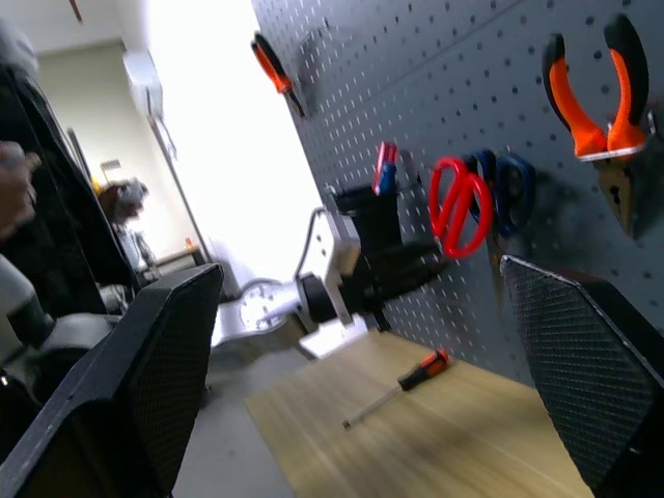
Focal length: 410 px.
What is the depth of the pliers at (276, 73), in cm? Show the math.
True size ≈ 15.3 cm
Edges: (254, 37), (303, 115)
Apparent size = √((303 - 254)² + (115 - 37)²) = 92 px
Depth = focal length × true size / apparent size = 410 × 15.3 / 92 = 68.2 cm
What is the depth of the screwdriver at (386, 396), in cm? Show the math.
True size ≈ 17.9 cm
Edges: (344, 427), (447, 354)
Apparent size = √((447 - 344)² + (427 - 354)²) = 126 px
Depth = focal length × true size / apparent size = 410 × 17.9 / 126 = 58.2 cm
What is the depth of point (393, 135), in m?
0.50
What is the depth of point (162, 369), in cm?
6.7
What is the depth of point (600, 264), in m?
0.33
